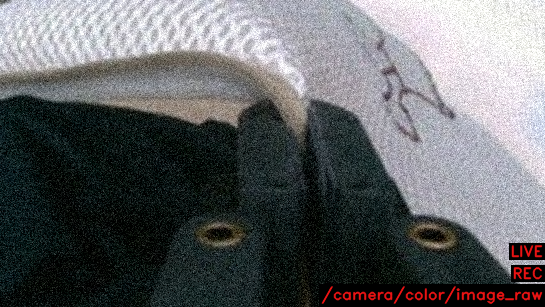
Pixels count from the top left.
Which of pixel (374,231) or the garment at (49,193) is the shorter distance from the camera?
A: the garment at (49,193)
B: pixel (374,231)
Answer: B: pixel (374,231)
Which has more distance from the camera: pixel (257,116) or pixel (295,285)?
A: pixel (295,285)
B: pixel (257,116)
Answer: B: pixel (257,116)
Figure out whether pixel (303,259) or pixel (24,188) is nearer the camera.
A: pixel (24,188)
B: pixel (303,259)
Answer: B: pixel (303,259)
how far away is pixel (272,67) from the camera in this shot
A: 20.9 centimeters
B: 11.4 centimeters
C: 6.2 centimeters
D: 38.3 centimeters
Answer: B: 11.4 centimeters
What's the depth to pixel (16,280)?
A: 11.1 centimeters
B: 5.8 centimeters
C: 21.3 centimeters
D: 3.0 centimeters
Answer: A: 11.1 centimeters
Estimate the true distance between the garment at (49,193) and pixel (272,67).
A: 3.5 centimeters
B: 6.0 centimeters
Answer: B: 6.0 centimeters
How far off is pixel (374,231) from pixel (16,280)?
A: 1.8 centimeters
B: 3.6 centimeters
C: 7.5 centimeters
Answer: C: 7.5 centimeters
